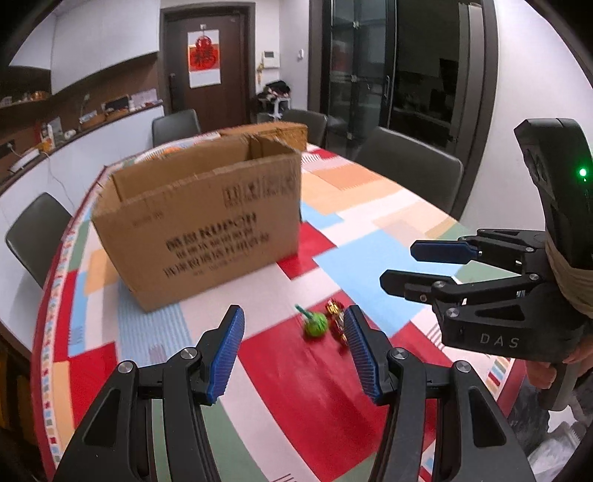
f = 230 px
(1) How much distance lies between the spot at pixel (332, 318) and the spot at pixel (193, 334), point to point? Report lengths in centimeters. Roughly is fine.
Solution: Close to 16 cm.
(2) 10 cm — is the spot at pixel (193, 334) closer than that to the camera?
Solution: no
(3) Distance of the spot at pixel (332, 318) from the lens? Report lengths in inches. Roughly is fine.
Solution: It's about 10 in away.
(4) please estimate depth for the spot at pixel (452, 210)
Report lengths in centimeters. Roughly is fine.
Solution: About 106 cm.
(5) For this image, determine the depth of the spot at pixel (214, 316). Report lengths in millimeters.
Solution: It's about 250 mm away.
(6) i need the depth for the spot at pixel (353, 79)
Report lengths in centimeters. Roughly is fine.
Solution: Around 134 cm.
